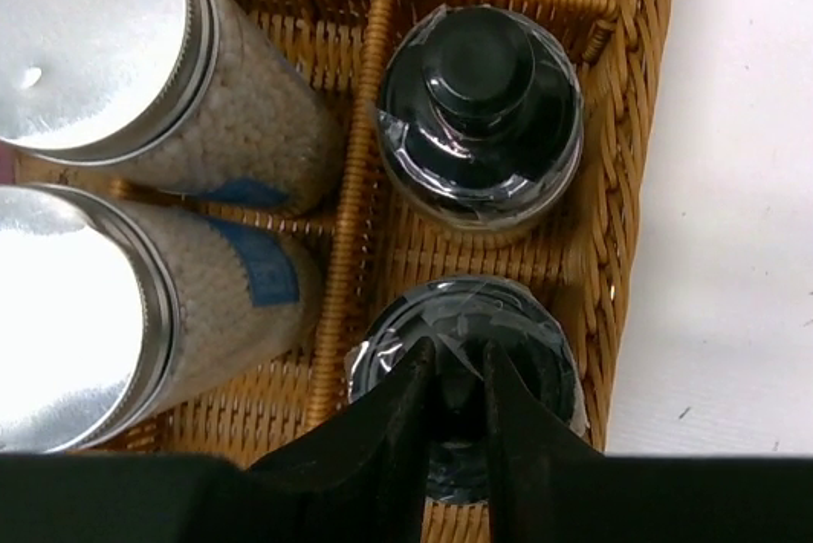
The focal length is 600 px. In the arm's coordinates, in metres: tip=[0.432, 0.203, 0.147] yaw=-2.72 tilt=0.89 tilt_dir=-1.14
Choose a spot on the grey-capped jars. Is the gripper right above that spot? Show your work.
Grey-capped jars: at (72, 28)
Where the gripper would land: (459, 352)
Error right in the image ≈ -0.077 m
Error up in the image ≈ 0.068 m
Image right, in the arm's axes = (cos(yaw), sin(yaw)) = (cos(-2.72), sin(-2.72)) = (-0.912, -0.409)
Image up, in the arm's axes = (-sin(yaw), cos(yaw)) = (0.409, -0.912)
Move = error right × image right + error up × image up = -0.077 × (-0.912, -0.409) + 0.068 × (0.409, -0.912) = (0.098, -0.031) m
Target = tip + move = (0.432, 0.203) + (0.098, -0.031) = (0.530, 0.172) m
Length of the move = √(0.098² + (-0.031)²) = 0.103 m
Lined up (within 0.02 m)? 0.103 ≥ 0.02, so no
